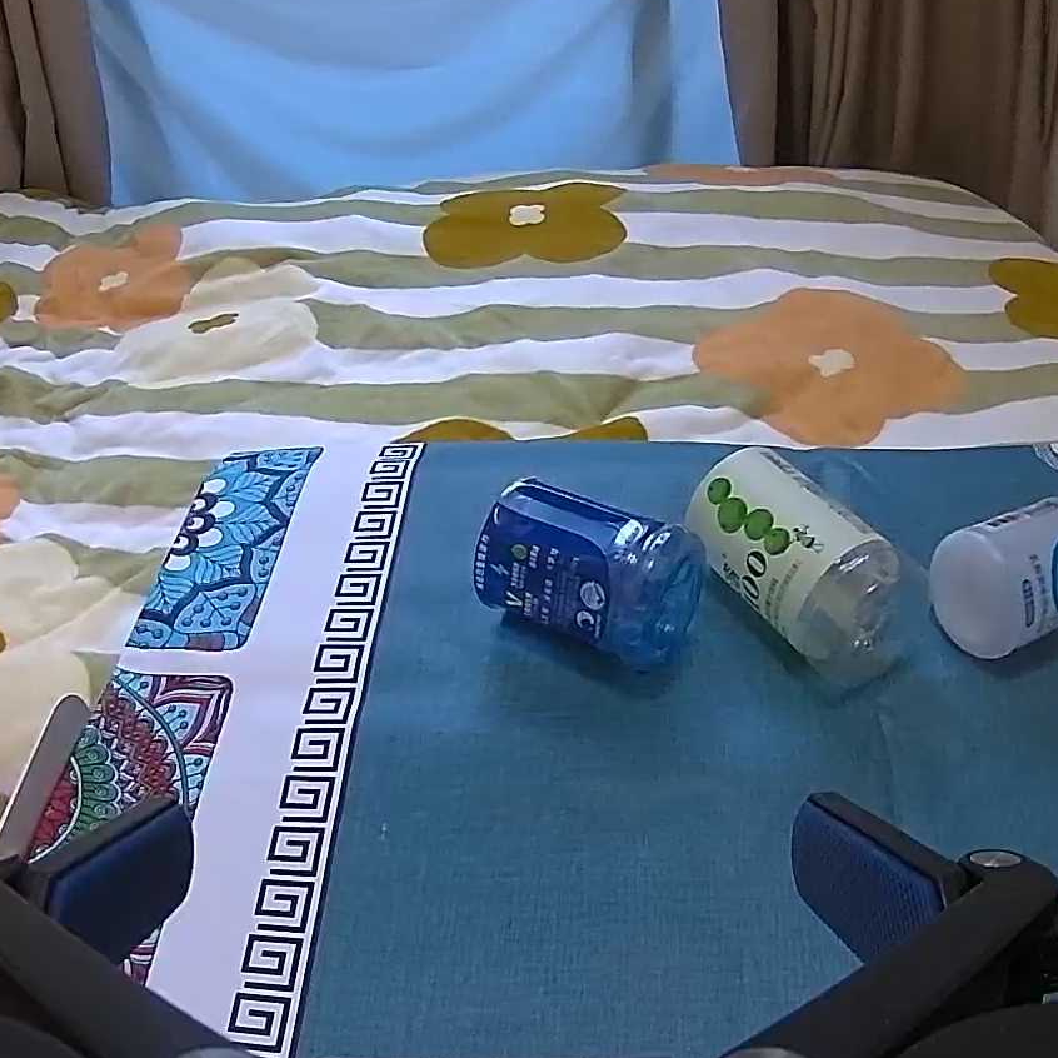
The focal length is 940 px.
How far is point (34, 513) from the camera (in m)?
0.870
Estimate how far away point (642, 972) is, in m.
0.311
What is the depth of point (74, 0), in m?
1.235
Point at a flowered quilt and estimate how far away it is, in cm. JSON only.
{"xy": [387, 313], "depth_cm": 103.5}
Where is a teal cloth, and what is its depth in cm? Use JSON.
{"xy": [572, 823], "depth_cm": 35.9}
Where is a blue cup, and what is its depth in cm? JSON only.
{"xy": [589, 570], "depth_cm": 38.0}
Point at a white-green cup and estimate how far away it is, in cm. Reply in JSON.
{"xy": [799, 547], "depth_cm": 37.5}
